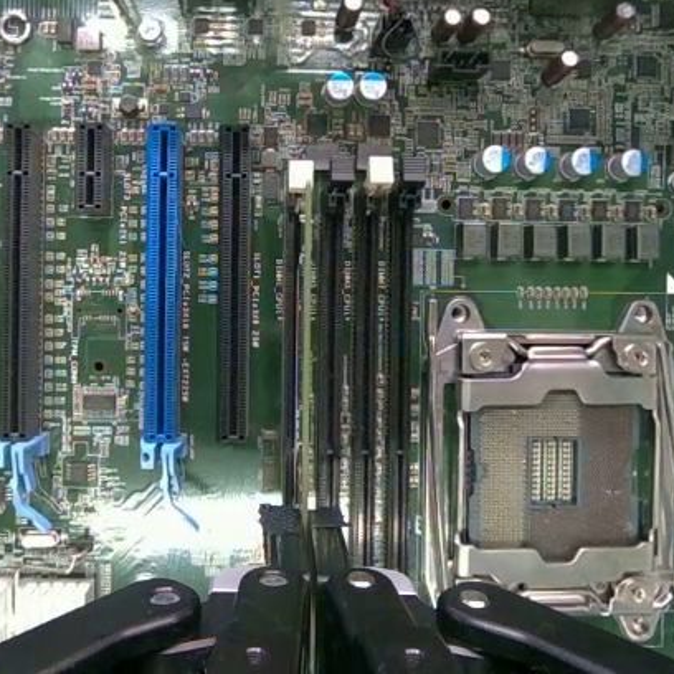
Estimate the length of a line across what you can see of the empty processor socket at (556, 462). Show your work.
True span ≈ 7.5 cm
Edges: (425, 459), (669, 466)
Span in the image = √((669 - 425)² + (466 - 459)²) = 244 px
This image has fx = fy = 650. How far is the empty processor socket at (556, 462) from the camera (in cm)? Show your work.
Depth = focal length · true span / span in the image = 650 · 7.5 / 244 = 20.0 cm
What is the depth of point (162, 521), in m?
0.194
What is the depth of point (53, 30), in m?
0.195
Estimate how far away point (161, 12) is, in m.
0.196
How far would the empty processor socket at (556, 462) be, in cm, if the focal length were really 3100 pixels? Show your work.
Depth = focal length · true span / span in the image = 3100 · 7.5 / 244 = 95.3 cm
